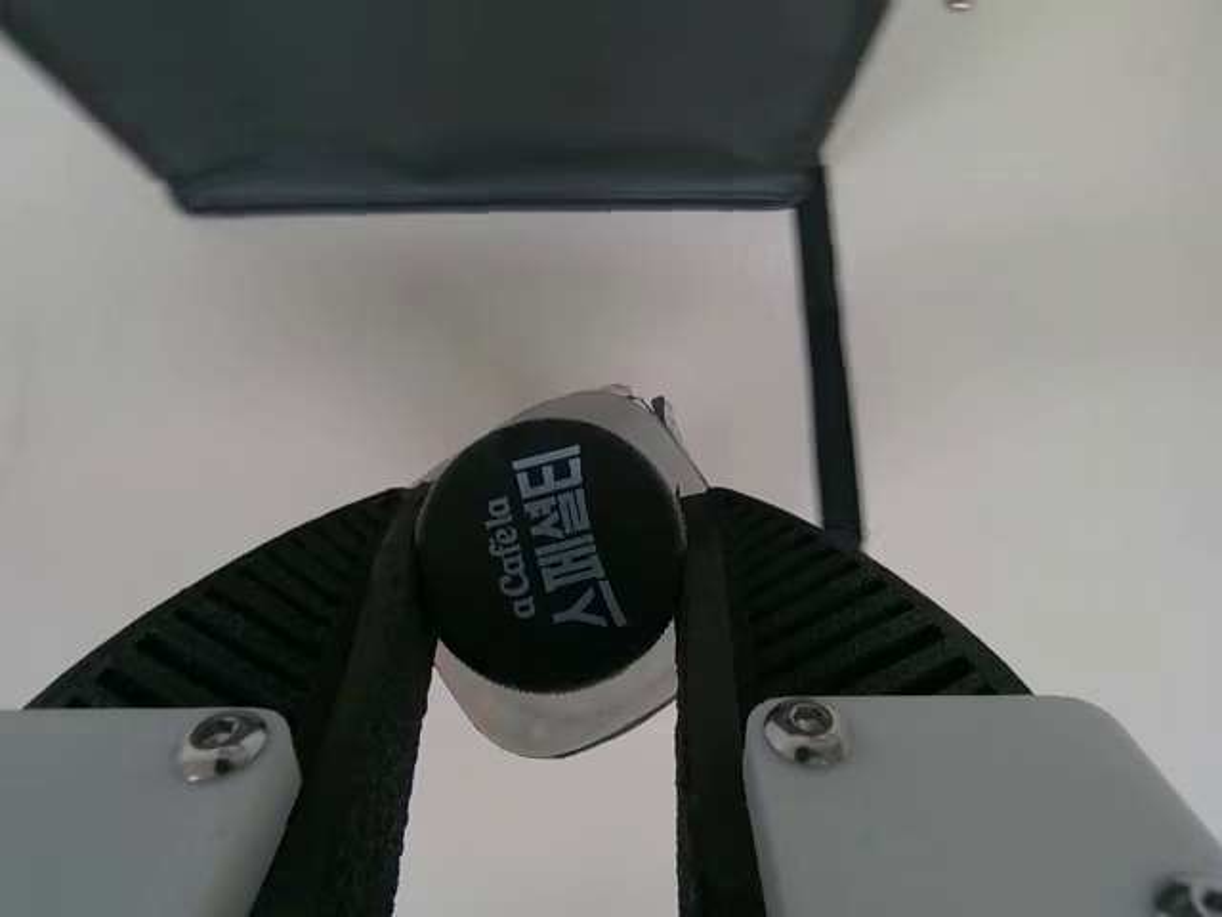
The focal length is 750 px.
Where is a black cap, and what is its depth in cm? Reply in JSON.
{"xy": [548, 533], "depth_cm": 10.1}
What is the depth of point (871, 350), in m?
0.337
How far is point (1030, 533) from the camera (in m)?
0.320
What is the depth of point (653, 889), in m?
0.286
